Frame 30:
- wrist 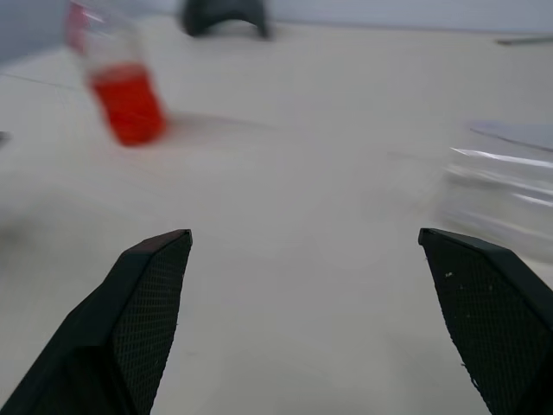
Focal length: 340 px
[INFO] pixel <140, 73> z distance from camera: 338 millimetres
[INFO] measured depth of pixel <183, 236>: 97 millimetres
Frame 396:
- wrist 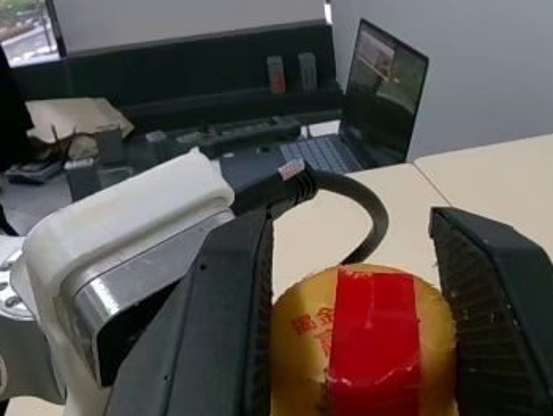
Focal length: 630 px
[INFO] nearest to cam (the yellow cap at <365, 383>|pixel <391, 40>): the yellow cap at <365, 383>
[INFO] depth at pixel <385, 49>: 926 millimetres
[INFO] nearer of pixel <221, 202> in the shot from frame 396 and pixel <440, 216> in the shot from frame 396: pixel <440, 216> in the shot from frame 396
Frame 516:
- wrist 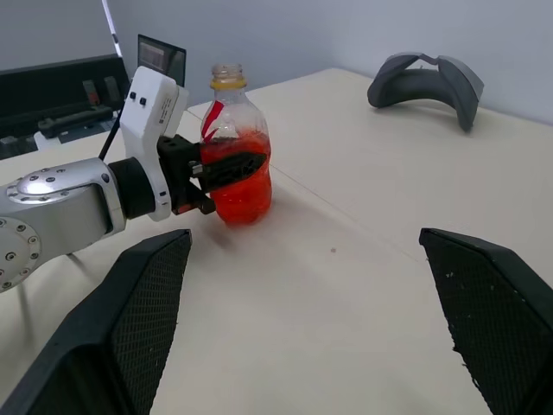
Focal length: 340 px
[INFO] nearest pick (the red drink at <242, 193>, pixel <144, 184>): pixel <144, 184>
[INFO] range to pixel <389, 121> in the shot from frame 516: 558 millimetres
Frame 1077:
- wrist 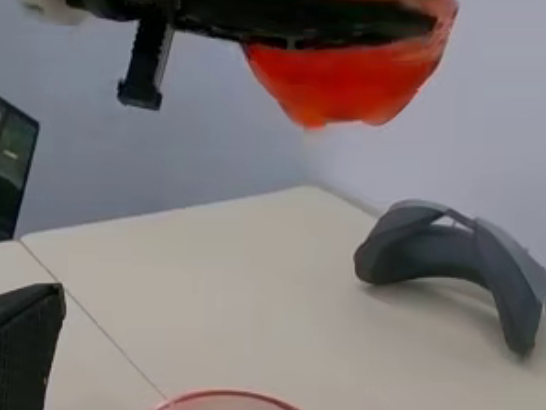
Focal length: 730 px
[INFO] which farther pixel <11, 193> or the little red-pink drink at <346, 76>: pixel <11, 193>
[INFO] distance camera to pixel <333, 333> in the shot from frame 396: 85 millimetres
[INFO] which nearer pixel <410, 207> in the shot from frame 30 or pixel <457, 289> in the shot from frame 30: pixel <457, 289> in the shot from frame 30
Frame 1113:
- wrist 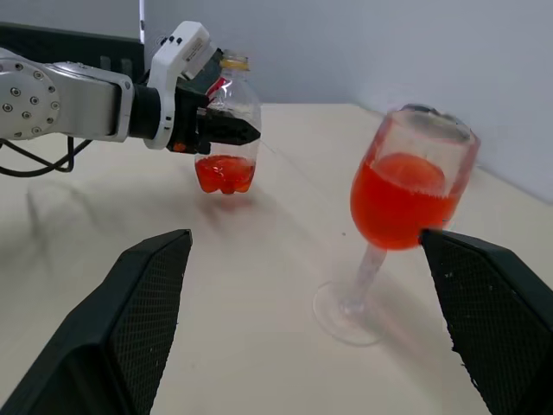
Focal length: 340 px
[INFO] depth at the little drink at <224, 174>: 373 millimetres
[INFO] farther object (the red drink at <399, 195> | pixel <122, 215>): pixel <122, 215>
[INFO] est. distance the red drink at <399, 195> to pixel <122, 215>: 273 millimetres
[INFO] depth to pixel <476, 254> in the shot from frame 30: 76 millimetres
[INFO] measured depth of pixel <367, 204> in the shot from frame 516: 383 millimetres
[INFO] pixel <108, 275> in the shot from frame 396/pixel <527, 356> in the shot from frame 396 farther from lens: pixel <108, 275> in the shot from frame 396
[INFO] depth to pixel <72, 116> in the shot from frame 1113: 276 millimetres
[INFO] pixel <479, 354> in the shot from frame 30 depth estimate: 73 millimetres
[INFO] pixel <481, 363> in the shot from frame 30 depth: 72 millimetres
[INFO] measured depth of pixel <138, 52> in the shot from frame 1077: 240 millimetres
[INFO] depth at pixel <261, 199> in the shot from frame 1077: 877 millimetres
